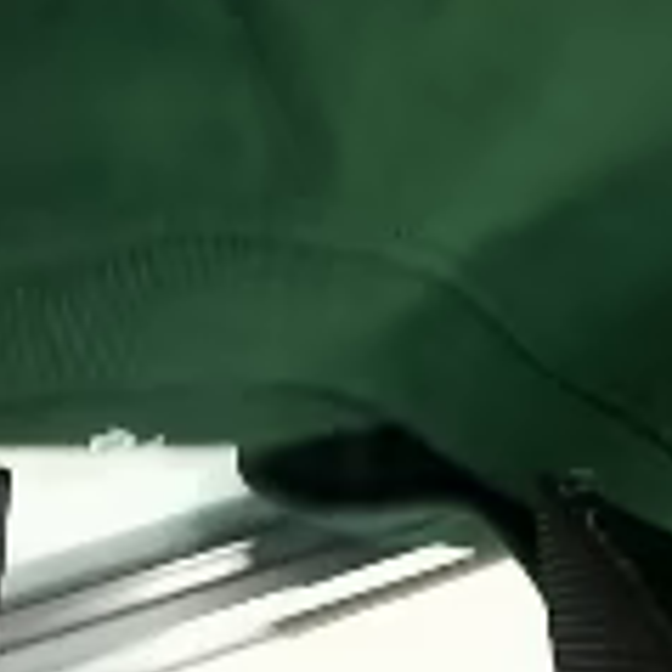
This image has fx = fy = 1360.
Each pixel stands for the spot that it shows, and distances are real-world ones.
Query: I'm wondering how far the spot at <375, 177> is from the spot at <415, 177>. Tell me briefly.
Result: Somewhere around 0.8 cm.
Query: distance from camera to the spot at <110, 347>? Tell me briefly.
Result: 17.1 cm from the camera.
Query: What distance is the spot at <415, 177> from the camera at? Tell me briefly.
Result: 19.2 cm, roughly.
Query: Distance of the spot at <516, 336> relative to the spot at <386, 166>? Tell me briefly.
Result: That's roughly 4.1 cm.
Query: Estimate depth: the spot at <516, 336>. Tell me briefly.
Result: The camera is 21.3 cm from the spot at <516, 336>.
